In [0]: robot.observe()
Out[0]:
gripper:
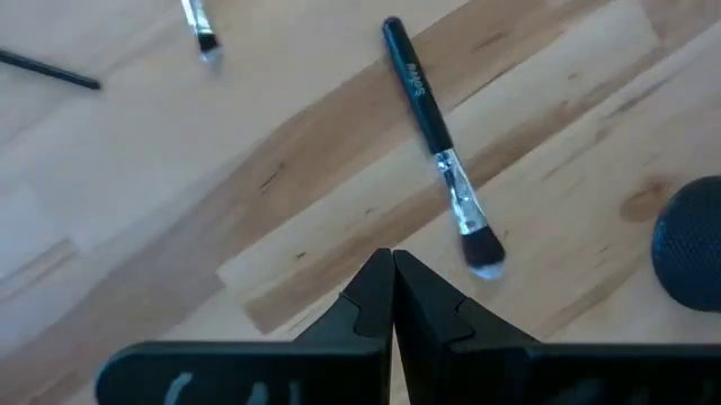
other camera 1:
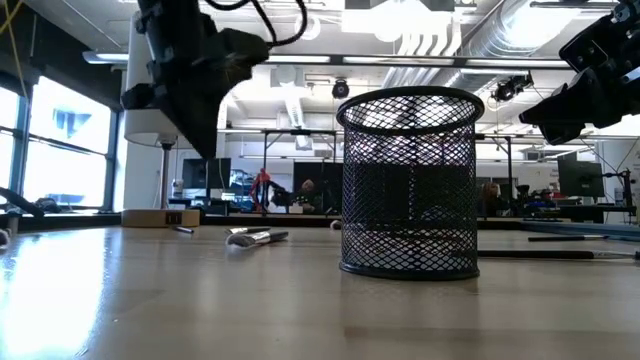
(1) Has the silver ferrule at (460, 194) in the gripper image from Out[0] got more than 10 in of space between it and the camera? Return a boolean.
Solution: false
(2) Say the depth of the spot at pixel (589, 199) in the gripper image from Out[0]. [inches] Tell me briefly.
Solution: I'd say 8.2 in.
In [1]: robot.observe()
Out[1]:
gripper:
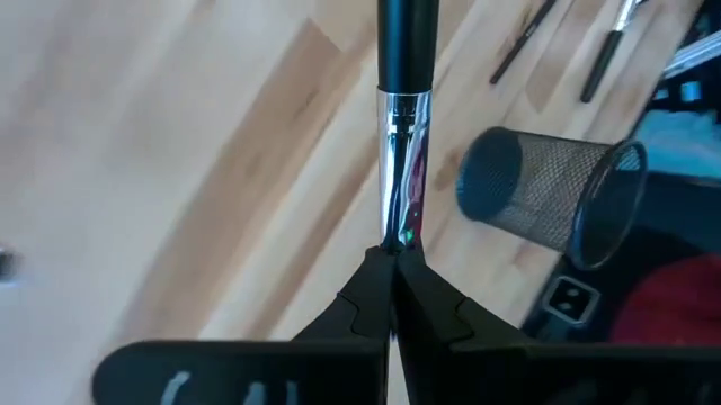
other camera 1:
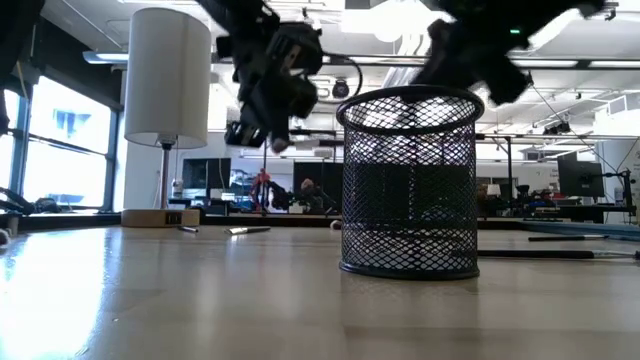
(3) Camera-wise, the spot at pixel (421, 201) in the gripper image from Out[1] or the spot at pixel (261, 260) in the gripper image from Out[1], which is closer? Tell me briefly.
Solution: The closer one is the spot at pixel (421, 201) in the gripper image from Out[1].
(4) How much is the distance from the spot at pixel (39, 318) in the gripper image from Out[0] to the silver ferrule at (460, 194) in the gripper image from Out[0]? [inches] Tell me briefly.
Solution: They're about 8.6 in apart.
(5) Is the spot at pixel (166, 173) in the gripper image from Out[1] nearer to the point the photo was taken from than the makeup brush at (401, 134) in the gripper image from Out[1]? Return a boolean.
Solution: false
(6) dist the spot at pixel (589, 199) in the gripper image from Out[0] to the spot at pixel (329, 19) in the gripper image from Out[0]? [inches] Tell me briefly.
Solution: Around 6.9 in, point to point.
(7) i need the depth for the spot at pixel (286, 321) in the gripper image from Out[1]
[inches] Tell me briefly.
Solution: About 8.9 in.
